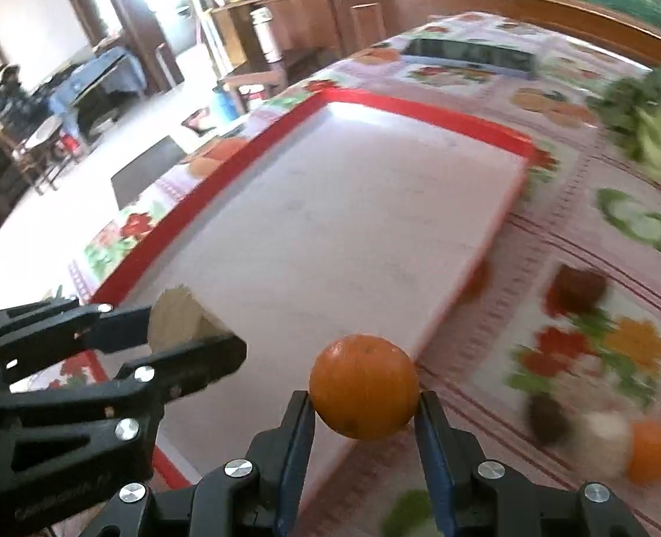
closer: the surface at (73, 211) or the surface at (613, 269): The surface at (613, 269).
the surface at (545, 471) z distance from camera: 124 millimetres.
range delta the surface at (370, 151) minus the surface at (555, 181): 56 millimetres.
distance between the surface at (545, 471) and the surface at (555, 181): 201 millimetres.
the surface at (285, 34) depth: 1379 millimetres.
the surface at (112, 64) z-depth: 2587 millimetres.
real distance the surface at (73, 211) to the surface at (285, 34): 1887 millimetres.
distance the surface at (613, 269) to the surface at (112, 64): 3883 millimetres.
